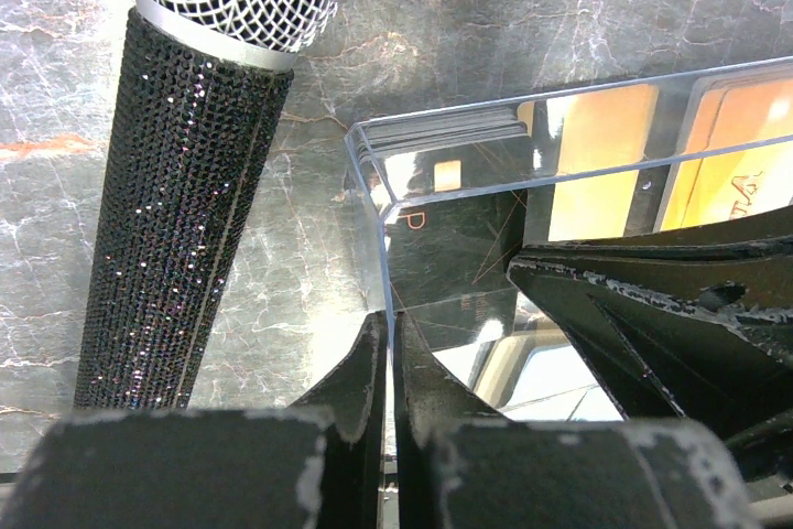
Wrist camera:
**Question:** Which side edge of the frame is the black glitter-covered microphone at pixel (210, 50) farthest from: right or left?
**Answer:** Right.

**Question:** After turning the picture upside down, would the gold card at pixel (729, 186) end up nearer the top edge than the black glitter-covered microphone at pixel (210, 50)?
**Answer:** Yes.

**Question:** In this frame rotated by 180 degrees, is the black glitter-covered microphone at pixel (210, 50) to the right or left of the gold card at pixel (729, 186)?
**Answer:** Right.

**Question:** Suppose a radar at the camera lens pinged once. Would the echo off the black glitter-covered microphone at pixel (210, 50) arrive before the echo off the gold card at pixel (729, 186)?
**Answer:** Yes.

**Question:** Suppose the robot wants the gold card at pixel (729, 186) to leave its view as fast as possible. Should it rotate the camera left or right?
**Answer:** Left.

